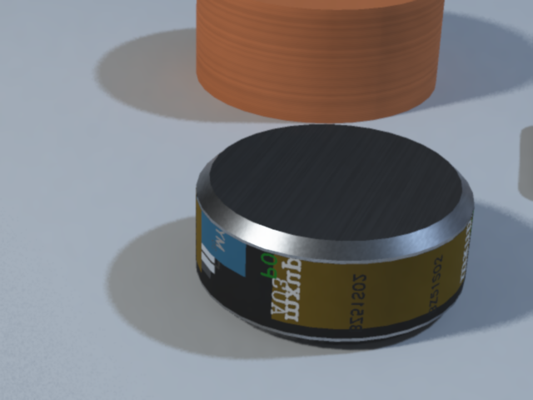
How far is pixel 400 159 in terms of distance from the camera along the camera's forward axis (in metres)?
0.38

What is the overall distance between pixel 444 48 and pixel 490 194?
14.4 cm

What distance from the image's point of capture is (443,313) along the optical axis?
359 millimetres

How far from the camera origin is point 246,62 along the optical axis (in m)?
0.48

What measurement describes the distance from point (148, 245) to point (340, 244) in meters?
0.09

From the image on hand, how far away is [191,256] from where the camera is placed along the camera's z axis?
1.286 ft

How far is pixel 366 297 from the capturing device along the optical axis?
33.9 cm

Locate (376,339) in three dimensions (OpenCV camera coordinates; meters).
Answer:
(0.032, 0.040, 0.348)

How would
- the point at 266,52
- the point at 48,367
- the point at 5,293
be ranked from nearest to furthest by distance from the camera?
the point at 48,367
the point at 5,293
the point at 266,52

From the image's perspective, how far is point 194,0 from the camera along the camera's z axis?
612mm

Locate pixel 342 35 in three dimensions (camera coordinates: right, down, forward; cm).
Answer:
(3.0, -6.4, 46.8)

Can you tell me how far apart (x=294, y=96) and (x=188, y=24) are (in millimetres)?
119

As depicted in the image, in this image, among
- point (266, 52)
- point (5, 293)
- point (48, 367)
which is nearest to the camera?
point (48, 367)

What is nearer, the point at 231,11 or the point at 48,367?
the point at 48,367

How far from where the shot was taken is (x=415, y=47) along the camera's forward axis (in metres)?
0.49

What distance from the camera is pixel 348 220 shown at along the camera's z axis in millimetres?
344

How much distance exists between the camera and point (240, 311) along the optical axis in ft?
1.16

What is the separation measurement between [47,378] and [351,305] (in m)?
0.09

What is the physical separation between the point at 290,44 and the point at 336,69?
0.02 metres

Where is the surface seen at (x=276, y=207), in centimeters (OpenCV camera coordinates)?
(0.3, 0.2, 35.0)

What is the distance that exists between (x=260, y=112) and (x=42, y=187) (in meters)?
0.10

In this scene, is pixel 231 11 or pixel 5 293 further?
pixel 231 11
